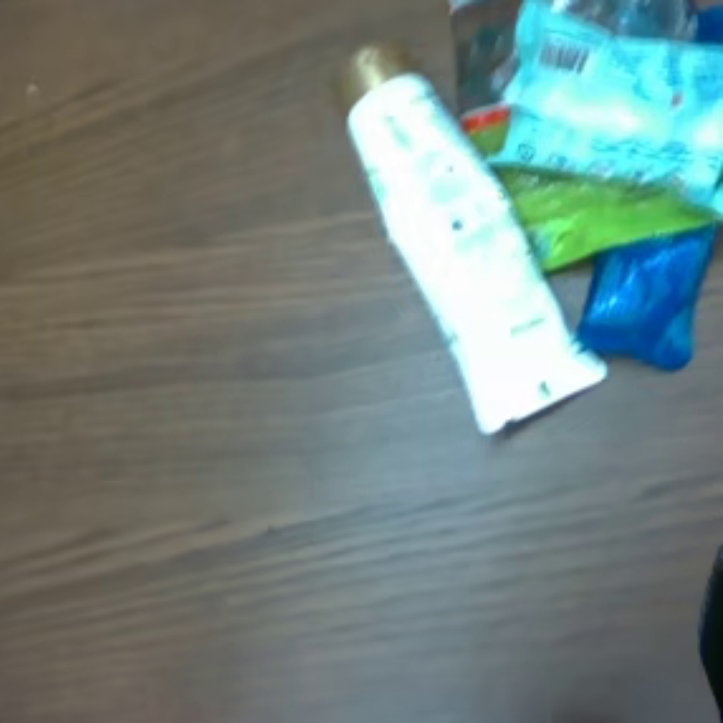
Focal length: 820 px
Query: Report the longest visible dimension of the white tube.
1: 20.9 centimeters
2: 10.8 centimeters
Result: 1
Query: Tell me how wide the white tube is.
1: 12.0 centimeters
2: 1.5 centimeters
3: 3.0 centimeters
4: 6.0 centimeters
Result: 4
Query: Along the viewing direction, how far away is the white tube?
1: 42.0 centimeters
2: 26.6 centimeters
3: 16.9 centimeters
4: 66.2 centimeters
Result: 1
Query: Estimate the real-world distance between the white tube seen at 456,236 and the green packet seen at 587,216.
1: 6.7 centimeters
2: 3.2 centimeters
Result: 1
